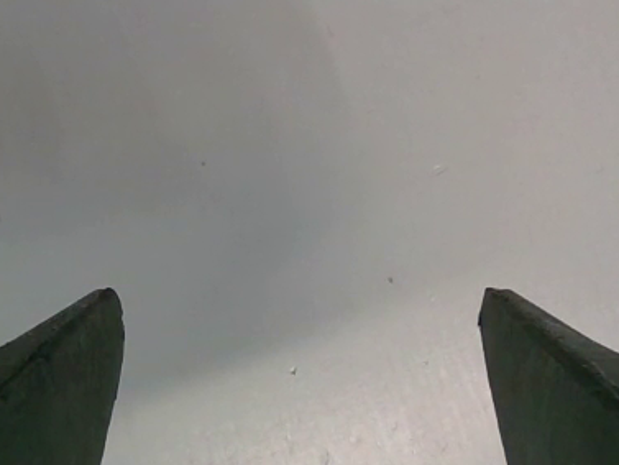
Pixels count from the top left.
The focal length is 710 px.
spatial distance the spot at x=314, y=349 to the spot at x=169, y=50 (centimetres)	9.1
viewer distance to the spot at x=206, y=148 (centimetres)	19.0
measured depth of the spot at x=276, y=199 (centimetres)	19.5
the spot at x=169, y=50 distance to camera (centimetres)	18.8
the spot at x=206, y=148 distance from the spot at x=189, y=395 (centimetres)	6.6
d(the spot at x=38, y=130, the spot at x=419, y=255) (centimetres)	11.0
